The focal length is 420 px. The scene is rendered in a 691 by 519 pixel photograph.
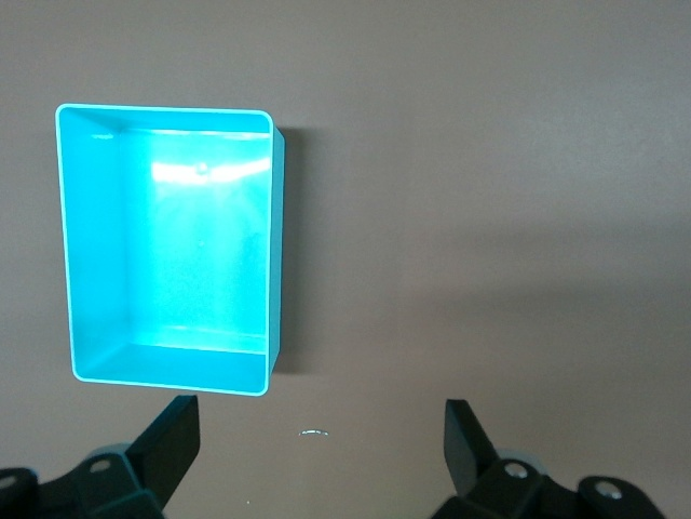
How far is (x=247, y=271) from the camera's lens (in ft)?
1.870

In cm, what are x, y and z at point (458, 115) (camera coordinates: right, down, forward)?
(13.8, -18.8, 52.6)

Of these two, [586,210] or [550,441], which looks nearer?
[586,210]

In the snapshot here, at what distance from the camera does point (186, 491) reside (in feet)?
2.047

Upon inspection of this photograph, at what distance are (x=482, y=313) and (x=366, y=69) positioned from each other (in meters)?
0.349

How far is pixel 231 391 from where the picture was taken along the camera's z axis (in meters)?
0.492

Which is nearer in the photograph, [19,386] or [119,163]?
[119,163]

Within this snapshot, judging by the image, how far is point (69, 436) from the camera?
0.622m

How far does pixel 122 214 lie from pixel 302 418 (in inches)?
14.85

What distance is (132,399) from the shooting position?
1.993 feet

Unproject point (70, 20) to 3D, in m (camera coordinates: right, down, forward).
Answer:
(-0.359, -0.315, 0.536)

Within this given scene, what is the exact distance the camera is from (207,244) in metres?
0.567

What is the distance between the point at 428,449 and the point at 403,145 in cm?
42.1

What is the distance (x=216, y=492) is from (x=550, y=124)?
2.272 ft

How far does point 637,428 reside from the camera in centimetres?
57.1

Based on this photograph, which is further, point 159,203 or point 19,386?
point 19,386

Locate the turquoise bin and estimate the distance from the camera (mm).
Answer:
(174, 243), 569 mm

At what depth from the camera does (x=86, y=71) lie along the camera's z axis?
0.544 metres
